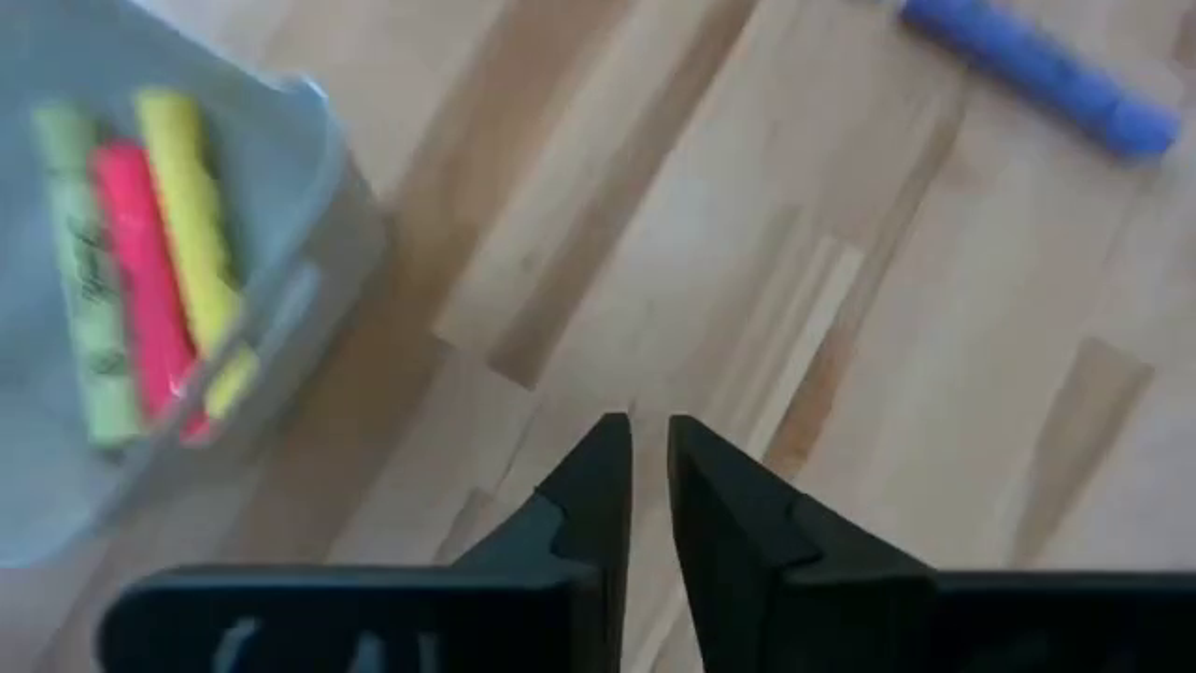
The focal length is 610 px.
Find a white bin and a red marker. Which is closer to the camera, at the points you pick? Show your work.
White bin: pixel (88, 49), depth ~ 22.3 cm
Red marker: pixel (163, 348), depth ~ 19.9 cm
Compare the depths: 19.9 < 22.3
Answer: red marker
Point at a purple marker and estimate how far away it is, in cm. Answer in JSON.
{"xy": [974, 27], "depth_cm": 24.0}
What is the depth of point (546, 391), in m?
0.23
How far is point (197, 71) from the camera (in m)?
0.23
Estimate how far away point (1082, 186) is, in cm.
25.1
